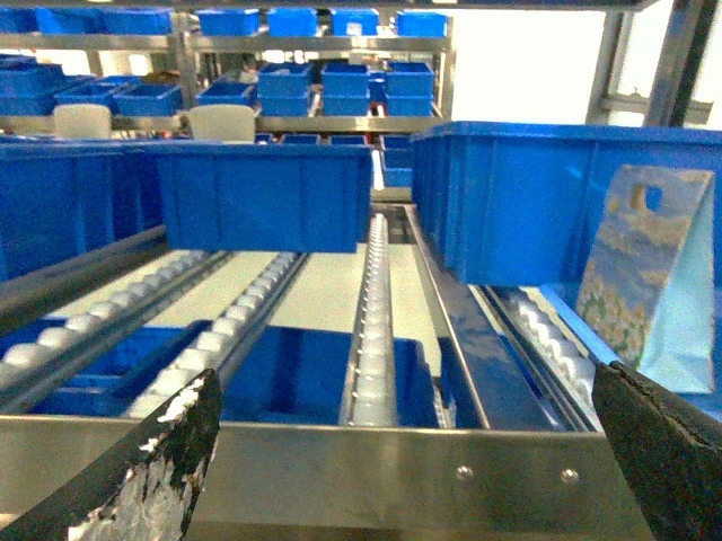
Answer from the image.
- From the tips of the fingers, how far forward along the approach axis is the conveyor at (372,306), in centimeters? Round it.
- 35 centimeters or so.
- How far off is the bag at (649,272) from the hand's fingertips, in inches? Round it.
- Approximately 11 inches.
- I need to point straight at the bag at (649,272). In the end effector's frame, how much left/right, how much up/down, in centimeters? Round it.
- The sideways and vertical offset from the gripper's axis to the bag at (649,272) is 19 centimeters right and 9 centimeters down.
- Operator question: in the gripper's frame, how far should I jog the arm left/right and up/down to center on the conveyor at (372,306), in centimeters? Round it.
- It's 1 centimeter to the left and 22 centimeters down.
